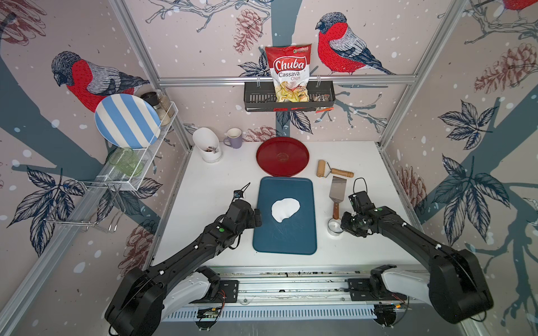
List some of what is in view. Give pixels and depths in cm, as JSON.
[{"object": "spice jar silver lid", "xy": [165, 103], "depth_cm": 86.9}, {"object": "spice jar dark lid", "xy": [153, 98], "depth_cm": 80.2}, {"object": "white cutlery holder", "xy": [206, 139], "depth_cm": 109.9}, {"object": "purple mug", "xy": [234, 139], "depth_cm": 116.4}, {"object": "blue striped plate", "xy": [129, 121], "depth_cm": 74.8}, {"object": "green glass cup", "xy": [124, 159], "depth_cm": 71.9}]
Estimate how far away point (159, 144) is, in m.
0.801
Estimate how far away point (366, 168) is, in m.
1.129
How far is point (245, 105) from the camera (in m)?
0.911
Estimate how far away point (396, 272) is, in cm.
60.7
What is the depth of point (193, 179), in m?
1.091
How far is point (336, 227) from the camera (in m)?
0.909
